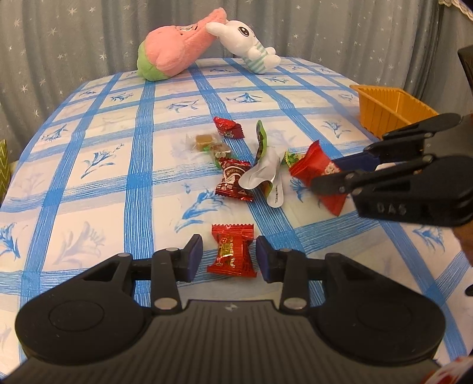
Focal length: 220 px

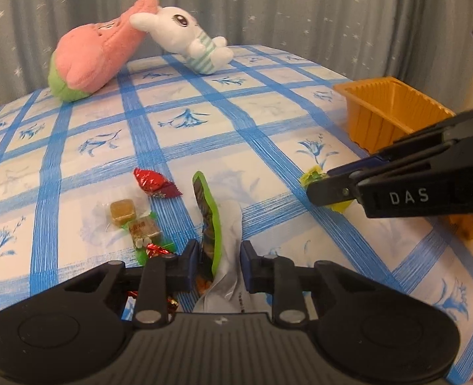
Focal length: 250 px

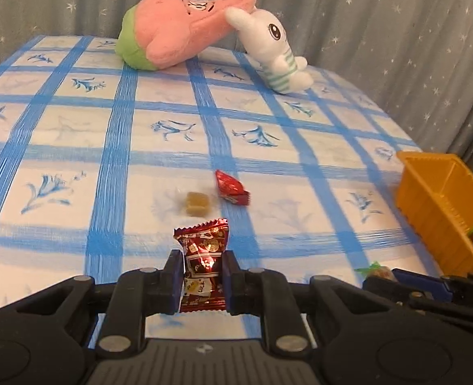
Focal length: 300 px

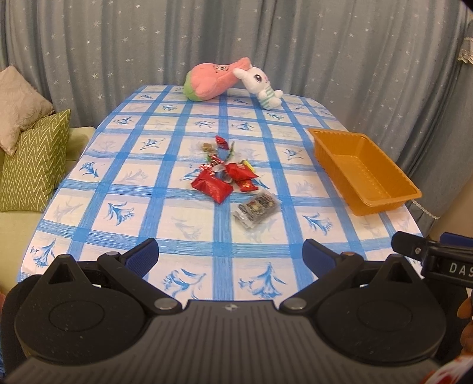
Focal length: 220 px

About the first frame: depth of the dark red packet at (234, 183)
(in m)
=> about 0.196 metres
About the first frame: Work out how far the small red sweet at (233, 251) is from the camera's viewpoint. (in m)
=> about 0.149 metres
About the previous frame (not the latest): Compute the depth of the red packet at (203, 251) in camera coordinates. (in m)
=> about 0.151 metres
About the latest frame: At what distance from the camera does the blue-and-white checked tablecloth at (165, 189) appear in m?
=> about 0.396 metres
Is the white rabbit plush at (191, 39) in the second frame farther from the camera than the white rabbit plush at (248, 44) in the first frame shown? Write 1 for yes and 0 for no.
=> 0
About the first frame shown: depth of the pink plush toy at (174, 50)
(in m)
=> about 0.380 metres
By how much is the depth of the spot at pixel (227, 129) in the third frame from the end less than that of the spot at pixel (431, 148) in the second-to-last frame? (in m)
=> 0.790 metres
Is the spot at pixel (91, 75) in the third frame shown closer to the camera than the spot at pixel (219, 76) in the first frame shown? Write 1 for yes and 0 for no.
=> 1
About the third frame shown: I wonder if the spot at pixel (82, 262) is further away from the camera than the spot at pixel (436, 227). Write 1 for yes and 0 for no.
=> 0
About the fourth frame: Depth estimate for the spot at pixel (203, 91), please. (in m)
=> about 0.635 metres
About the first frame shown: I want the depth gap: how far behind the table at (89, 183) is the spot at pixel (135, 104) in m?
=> about 0.143 metres
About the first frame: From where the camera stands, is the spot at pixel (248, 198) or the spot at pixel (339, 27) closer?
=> the spot at pixel (248, 198)
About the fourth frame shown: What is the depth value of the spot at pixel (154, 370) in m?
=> about 0.034 metres
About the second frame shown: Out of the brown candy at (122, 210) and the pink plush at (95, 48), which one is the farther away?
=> the pink plush
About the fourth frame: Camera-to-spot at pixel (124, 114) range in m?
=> about 0.608 metres
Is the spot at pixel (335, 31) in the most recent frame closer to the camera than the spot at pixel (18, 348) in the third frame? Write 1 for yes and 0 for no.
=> 0
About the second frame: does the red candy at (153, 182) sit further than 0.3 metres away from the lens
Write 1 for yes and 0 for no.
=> 0
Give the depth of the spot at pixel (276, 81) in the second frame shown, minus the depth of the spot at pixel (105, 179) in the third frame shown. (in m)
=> 0.138 metres
